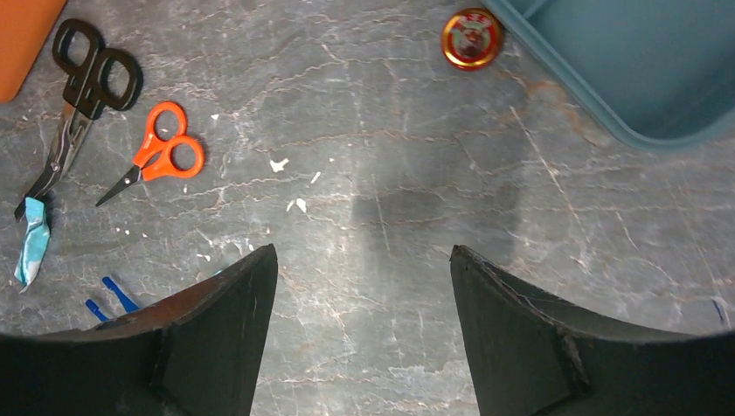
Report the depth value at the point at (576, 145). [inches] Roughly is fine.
around 7 inches
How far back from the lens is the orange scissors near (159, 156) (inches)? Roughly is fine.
around 9 inches
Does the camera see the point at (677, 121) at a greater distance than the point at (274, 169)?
nope
